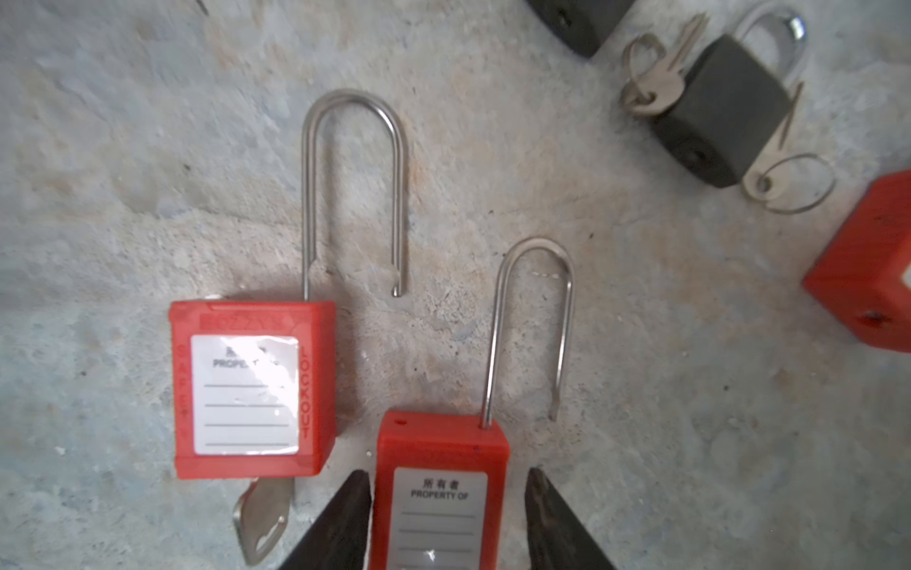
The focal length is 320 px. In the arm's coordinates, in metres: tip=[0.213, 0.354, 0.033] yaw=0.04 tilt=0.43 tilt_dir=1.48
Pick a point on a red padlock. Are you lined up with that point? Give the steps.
Red padlock: pixel (441, 456)
Where the gripper would land: (435, 489)
Error right in the picture ≈ 0.001 m
Error up in the picture ≈ 0.010 m
Picture right, in the arm's axes = (cos(yaw), sin(yaw)) = (cos(0.04), sin(0.04)) = (0.999, 0.040)
Picture up, in the arm's axes = (-sin(yaw), cos(yaw)) = (-0.040, 0.999)
Move = error right · picture right + error up · picture up = 0.001 · (0.999, 0.040) + 0.010 · (-0.040, 0.999) = (0.001, 0.010) m
Target = tip + move = (0.213, 0.354) + (0.001, 0.010) = (0.214, 0.364) m
Distance to move = √(0.001² + 0.010²) = 0.010 m
Lined up (within 0.02 m)? 0.010 < 0.02, so yes
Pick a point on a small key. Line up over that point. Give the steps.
Small key: pixel (653, 91)
Where the gripper would land: (435, 489)
Error right in the picture ≈ 0.070 m
Error up in the picture ≈ 0.113 m
Picture right, in the arm's axes = (cos(yaw), sin(yaw)) = (cos(0.04), sin(0.04)) = (0.999, 0.040)
Picture up, in the arm's axes = (-sin(yaw), cos(yaw)) = (-0.040, 0.999)
Move = error right · picture right + error up · picture up = 0.070 · (0.999, 0.040) + 0.113 · (-0.040, 0.999) = (0.065, 0.116) m
Target = tip + move = (0.213, 0.354) + (0.065, 0.116) = (0.278, 0.470) m
Distance to move = √(0.065² + 0.116²) = 0.133 m
Lined up before the move (within 0.02 m)? 0.133 ≥ 0.02, so no
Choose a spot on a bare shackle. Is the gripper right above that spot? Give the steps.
Bare shackle: pixel (529, 244)
Where the gripper would land: (435, 489)
Error right in the picture ≈ 0.032 m
Error up in the picture ≈ 0.069 m
Picture right, in the arm's axes = (cos(yaw), sin(yaw)) = (cos(0.04), sin(0.04)) = (0.999, 0.040)
Picture up, in the arm's axes = (-sin(yaw), cos(yaw)) = (-0.040, 0.999)
Move = error right · picture right + error up · picture up = 0.032 · (0.999, 0.040) + 0.069 · (-0.040, 0.999) = (0.029, 0.070) m
Target = tip + move = (0.213, 0.354) + (0.029, 0.070) = (0.242, 0.424) m
Distance to move = √(0.029² + 0.070²) = 0.076 m
Lined up (within 0.02 m)? 0.076 ≥ 0.02, so no
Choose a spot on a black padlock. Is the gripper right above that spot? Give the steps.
Black padlock: pixel (716, 129)
Where the gripper would land: (435, 489)
Error right in the picture ≈ 0.086 m
Error up in the picture ≈ 0.101 m
Picture right, in the arm's axes = (cos(yaw), sin(yaw)) = (cos(0.04), sin(0.04)) = (0.999, 0.040)
Picture up, in the arm's axes = (-sin(yaw), cos(yaw)) = (-0.040, 0.999)
Move = error right · picture right + error up · picture up = 0.086 · (0.999, 0.040) + 0.101 · (-0.040, 0.999) = (0.082, 0.104) m
Target = tip + move = (0.213, 0.354) + (0.082, 0.104) = (0.295, 0.458) m
Distance to move = √(0.082² + 0.104²) = 0.132 m
Lined up (within 0.02 m)? 0.132 ≥ 0.02, so no
